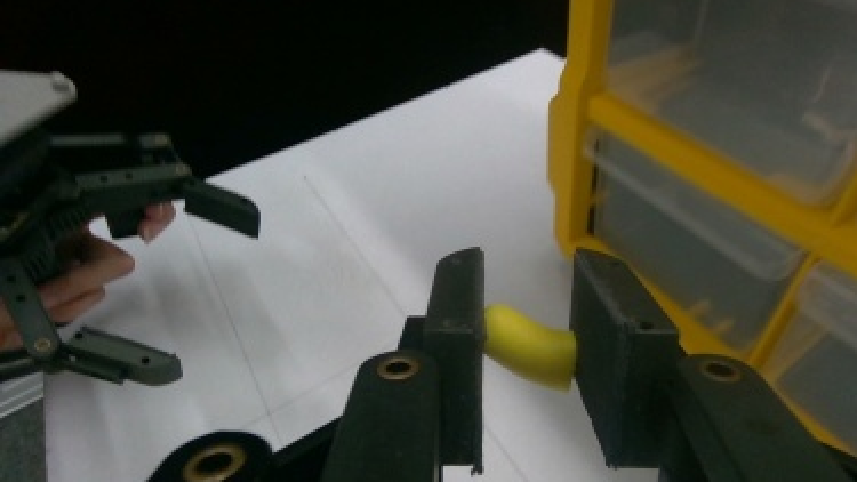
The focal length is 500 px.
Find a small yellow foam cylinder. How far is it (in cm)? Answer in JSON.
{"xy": [533, 348], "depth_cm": 9.0}
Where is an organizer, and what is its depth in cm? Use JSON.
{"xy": [757, 113], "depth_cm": 17.5}
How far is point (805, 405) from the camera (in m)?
0.22
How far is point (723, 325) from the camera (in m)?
0.24
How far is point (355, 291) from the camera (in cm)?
32.5
